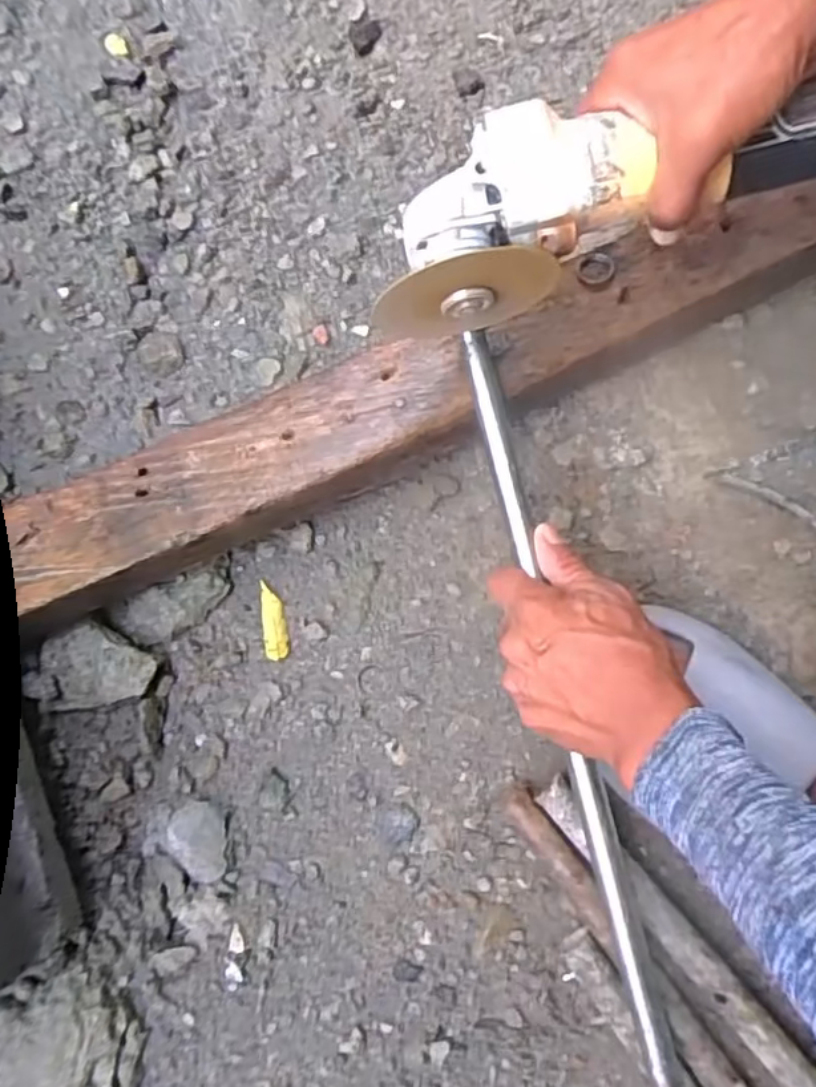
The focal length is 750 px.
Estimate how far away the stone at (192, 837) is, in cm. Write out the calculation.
Edge pixels: (199, 800), (199, 884)
Actual span ≈ 5.6 cm
Apparent span = 884 − 800 = 84 px
Distance = focal length × actual span / apparent span = 750 × 5.6 / 84 = 50.0 cm
